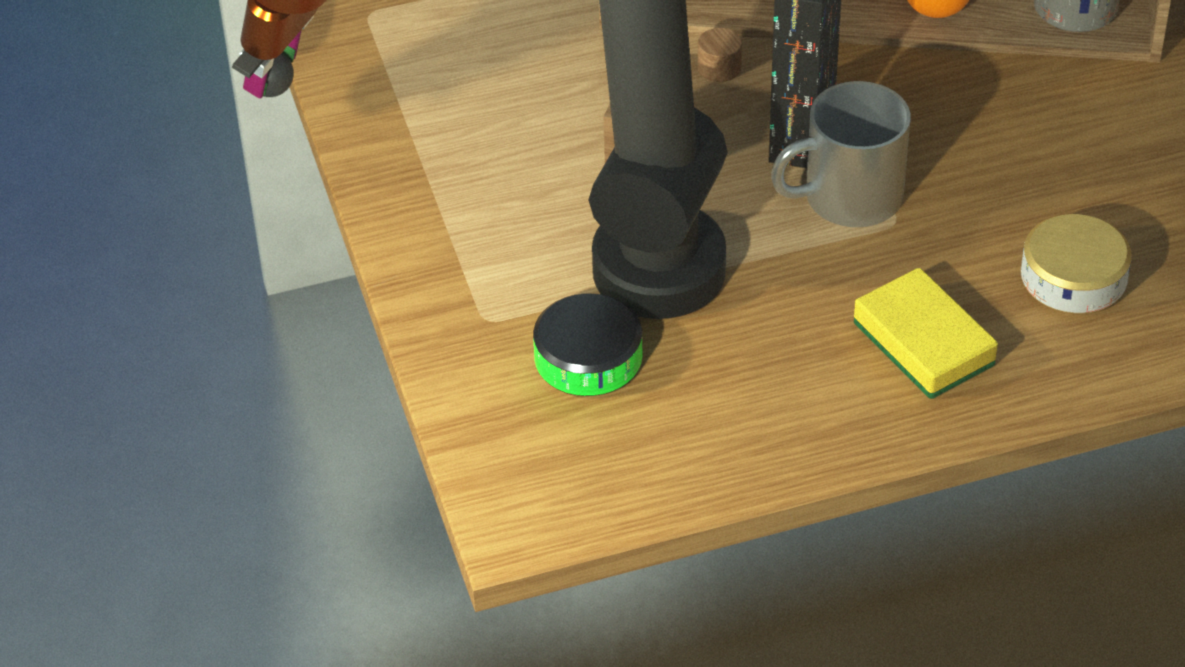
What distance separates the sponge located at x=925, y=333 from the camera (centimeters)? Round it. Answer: 212
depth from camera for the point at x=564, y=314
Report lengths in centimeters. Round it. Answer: 214
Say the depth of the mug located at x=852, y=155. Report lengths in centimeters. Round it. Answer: 218
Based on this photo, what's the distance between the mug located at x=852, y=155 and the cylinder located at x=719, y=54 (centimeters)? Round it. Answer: 21
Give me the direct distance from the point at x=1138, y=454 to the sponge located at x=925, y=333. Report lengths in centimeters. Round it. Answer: 84
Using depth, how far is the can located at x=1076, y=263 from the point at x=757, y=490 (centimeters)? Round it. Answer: 33
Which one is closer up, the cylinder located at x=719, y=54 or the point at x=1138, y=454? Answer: cylinder located at x=719, y=54
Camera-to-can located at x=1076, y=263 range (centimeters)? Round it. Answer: 216
